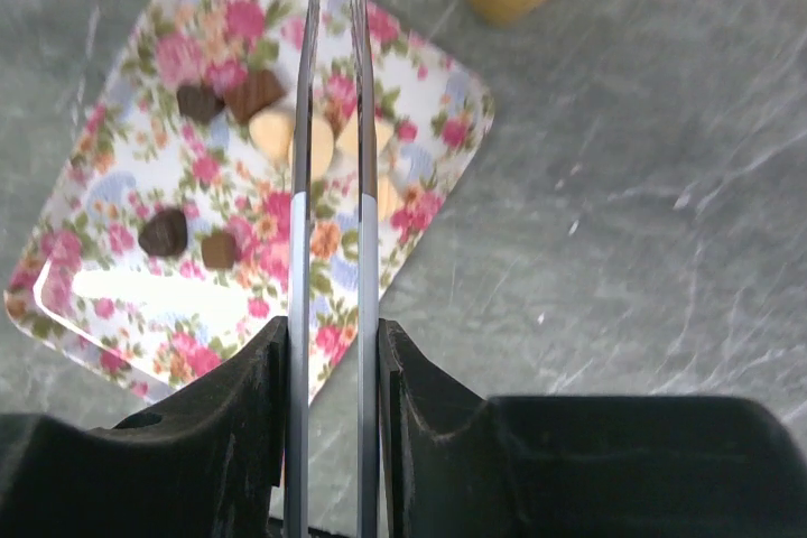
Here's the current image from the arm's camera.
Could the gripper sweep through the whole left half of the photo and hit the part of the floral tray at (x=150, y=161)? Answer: yes
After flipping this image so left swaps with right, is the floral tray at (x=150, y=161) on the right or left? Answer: right
